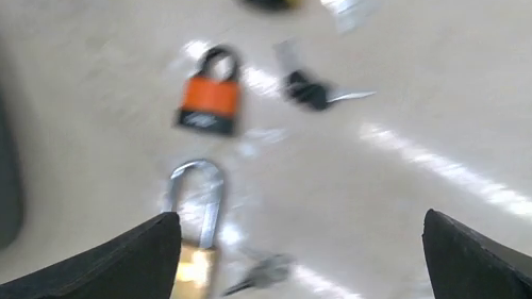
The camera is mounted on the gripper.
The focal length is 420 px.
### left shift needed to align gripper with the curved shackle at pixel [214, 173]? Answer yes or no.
Yes

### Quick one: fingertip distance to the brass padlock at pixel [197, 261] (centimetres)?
22 centimeters

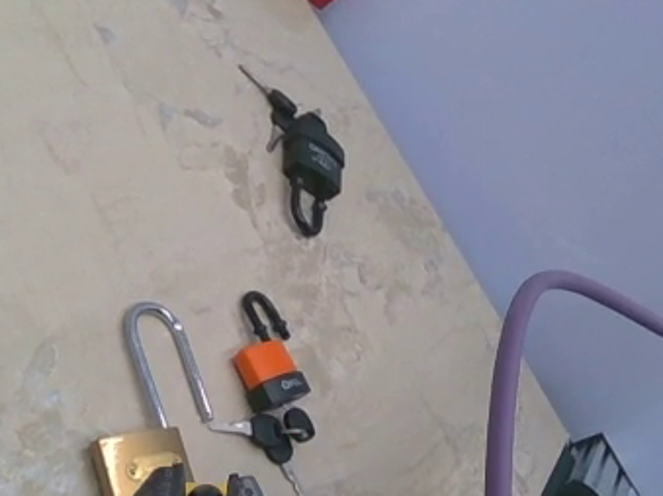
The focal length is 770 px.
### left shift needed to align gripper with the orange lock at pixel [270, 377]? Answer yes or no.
No

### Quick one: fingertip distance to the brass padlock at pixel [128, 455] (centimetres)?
26 centimeters

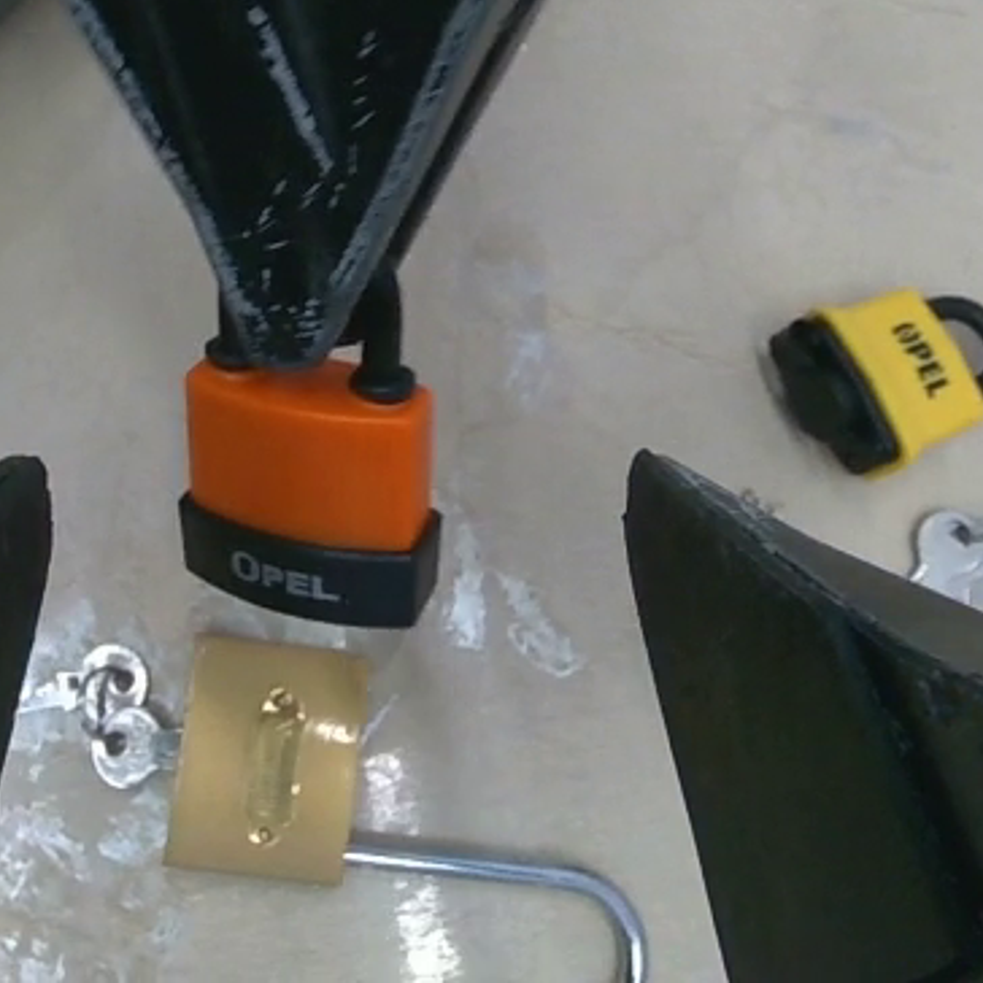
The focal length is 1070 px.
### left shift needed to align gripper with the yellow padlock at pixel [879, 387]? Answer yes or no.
No

